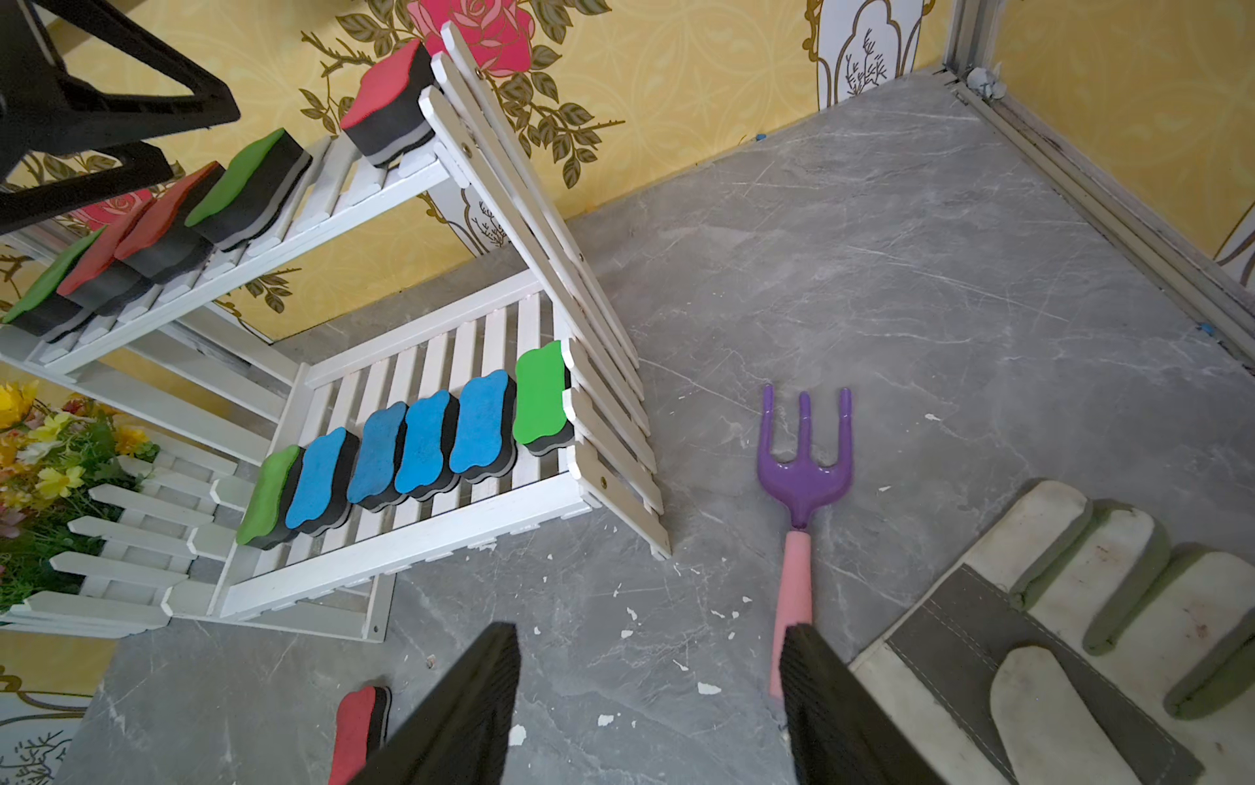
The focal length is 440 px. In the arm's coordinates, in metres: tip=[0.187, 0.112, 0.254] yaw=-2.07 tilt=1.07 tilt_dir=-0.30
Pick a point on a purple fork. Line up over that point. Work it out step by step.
Purple fork: at (803, 462)
Where the gripper would land: (769, 684)
Offset right in the image ≈ 0.048 m
Offset up in the image ≈ 0.142 m
Image right, in the arm's axes = (cos(yaw), sin(yaw)) = (cos(-2.07), sin(-2.07)) = (-0.479, -0.878)
Image up, in the arm's axes = (-sin(yaw), cos(yaw)) = (0.878, -0.479)
Move = offset right × image right + offset up × image up = 0.048 × (-0.479, -0.878) + 0.142 × (0.878, -0.479) = (0.102, -0.110) m
Goal = tip + move = (0.187, 0.112) + (0.102, -0.110) = (0.289, 0.002) m
Length of the move = √(0.102² + (-0.110)²) = 0.150 m
Already lined up (within 0.02 m)? 0.150 ≥ 0.02, so no
